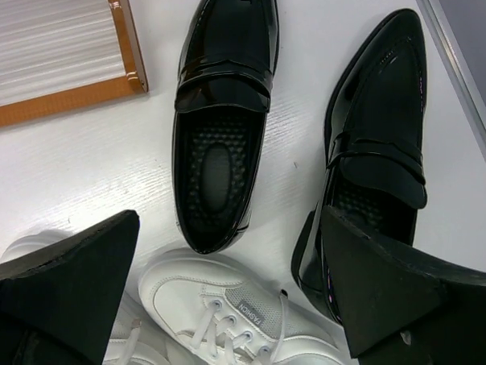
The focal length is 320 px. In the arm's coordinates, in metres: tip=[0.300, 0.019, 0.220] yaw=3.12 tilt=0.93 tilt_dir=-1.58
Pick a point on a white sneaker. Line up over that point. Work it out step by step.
White sneaker: at (217, 312)
Spot straight below the gripper: (236, 203)
Offset right in the picture ≈ -0.018 m
Offset up in the picture ≈ -0.100 m
Picture right, in the arm's axes = (cos(yaw), sin(yaw)) = (cos(3.12), sin(3.12)) = (-1.000, 0.022)
Picture up, in the arm's axes = (-sin(yaw), cos(yaw)) = (-0.022, -1.000)
Move = offset right × picture right + offset up × picture up = -0.018 × (-1.000, 0.022) + (-0.100) × (-0.022, -1.000) = (0.020, 0.100) m
New position = tip + move = (0.300, 0.019) + (0.020, 0.100) = (0.320, 0.119) m
Distance to move = √(0.020² + 0.100²) = 0.102 m
Lined up to begin with (within 0.02 m)? 0.102 ≥ 0.02, so no
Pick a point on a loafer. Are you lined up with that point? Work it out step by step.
Loafer: at (228, 60)
Spot straight below the gripper: (236, 203)
Offset right in the picture ≈ -0.006 m
Offset up in the picture ≈ 0.124 m
Picture right, in the arm's axes = (cos(yaw), sin(yaw)) = (cos(3.12), sin(3.12)) = (-1.000, 0.022)
Picture up, in the arm's axes = (-sin(yaw), cos(yaw)) = (-0.022, -1.000)
Move = offset right × picture right + offset up × picture up = -0.006 × (-1.000, 0.022) + 0.124 × (-0.022, -1.000) = (0.003, -0.124) m
New position = tip + move = (0.300, 0.019) + (0.003, -0.124) = (0.303, -0.105) m
Distance to move = √(0.003² + (-0.124)²) = 0.124 m
Lined up (within 0.02 m)? 0.124 ≥ 0.02, so no
